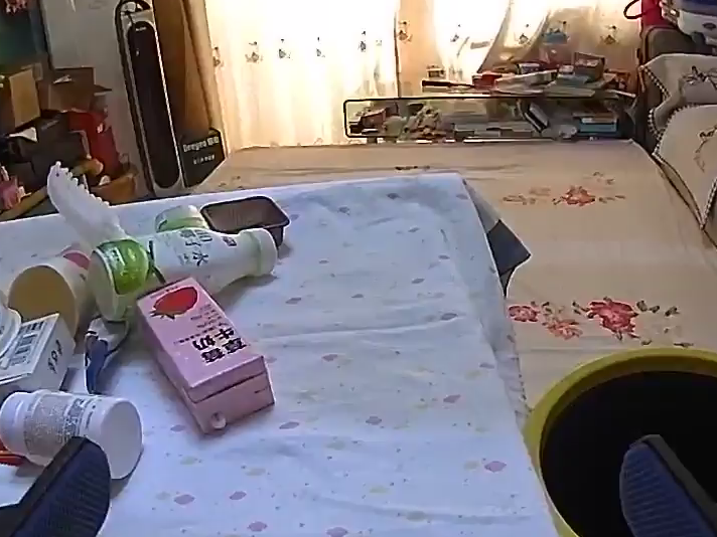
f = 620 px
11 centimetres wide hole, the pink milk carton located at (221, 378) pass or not Yep
